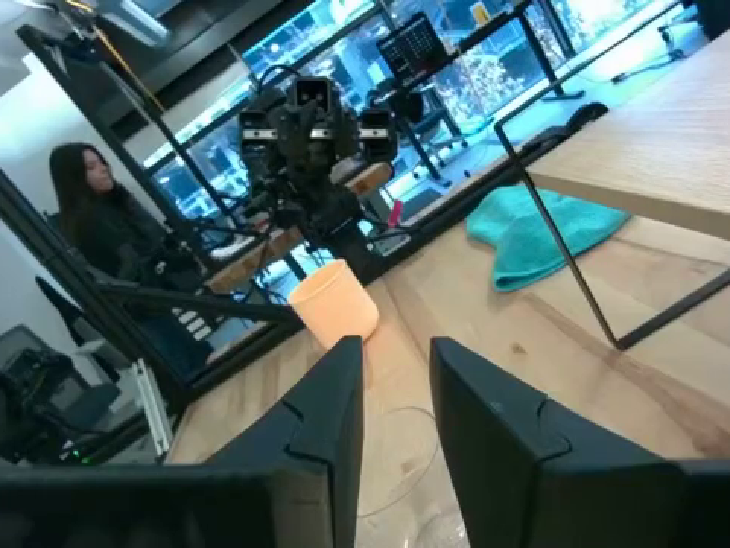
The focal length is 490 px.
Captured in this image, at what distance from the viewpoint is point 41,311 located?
3435mm

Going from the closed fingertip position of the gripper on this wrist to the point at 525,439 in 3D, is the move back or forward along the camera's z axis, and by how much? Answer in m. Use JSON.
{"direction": "back", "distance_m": 0.044}

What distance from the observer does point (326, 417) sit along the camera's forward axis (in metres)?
0.07

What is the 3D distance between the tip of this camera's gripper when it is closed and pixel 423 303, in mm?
491

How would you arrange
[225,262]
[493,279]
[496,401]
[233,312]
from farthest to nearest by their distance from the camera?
[225,262] > [233,312] > [493,279] > [496,401]

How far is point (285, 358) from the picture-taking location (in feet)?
2.35

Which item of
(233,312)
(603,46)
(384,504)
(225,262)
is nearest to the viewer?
(384,504)

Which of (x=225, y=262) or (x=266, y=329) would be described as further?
(x=225, y=262)

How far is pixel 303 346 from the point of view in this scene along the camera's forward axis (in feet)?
2.35

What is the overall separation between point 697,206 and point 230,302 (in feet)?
2.26

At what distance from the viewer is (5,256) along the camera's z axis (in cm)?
332.3

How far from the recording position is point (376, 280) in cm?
76.9

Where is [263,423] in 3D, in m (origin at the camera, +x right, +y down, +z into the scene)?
(-0.014, 0.020, 0.067)

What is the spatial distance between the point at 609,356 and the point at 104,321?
688 millimetres

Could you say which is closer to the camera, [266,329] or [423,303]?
[423,303]

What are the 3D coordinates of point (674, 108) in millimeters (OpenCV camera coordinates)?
(154, -82, 246)

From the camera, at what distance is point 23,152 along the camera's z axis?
10.479 ft

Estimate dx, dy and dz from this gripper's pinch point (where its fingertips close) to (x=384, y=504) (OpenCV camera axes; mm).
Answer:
(4, 147, 246)

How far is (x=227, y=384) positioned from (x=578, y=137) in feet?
2.09

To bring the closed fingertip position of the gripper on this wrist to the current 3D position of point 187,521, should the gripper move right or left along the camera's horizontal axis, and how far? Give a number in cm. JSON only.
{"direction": "left", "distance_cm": 2.2}

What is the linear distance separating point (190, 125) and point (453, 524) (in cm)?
413.8

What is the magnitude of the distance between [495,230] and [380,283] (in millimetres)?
192

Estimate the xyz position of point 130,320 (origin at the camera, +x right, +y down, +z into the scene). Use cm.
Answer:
(-35.7, 7.1, 75.0)

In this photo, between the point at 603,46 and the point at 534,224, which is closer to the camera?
the point at 534,224

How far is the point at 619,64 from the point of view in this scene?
357.0 cm

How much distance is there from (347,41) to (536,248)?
385.6cm

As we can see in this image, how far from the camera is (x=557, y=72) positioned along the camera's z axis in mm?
3906
